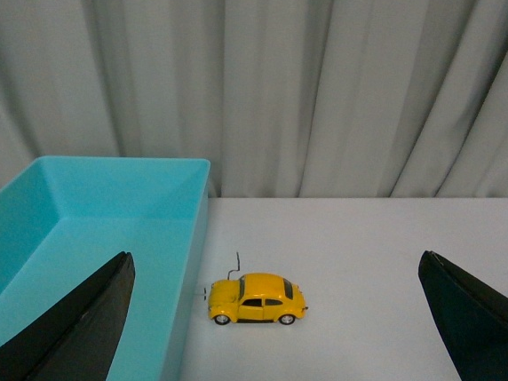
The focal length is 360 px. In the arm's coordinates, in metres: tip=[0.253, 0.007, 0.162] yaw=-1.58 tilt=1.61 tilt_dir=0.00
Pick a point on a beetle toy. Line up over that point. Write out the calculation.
Beetle toy: at (256, 298)
Going straight down, the gripper lands: below the image
Error right in the image ≈ 0.012 m
Error up in the image ≈ 0.185 m
Image right, in the arm's axes = (cos(yaw), sin(yaw)) = (cos(-1.58), sin(-1.58)) = (-0.009, -1.000)
Image up, in the arm's axes = (-sin(yaw), cos(yaw)) = (1.000, -0.009)
Move = error right · image right + error up · image up = 0.012 · (-0.009, -1.000) + 0.185 · (1.000, -0.009) = (0.185, -0.014) m
Target = tip + move = (0.253, 0.007) + (0.185, -0.014) = (0.438, -0.007) m
Distance to move = √(0.185² + (-0.014)²) = 0.186 m
Lined up before moving (within 0.02 m)? 0.186 ≥ 0.02, so no
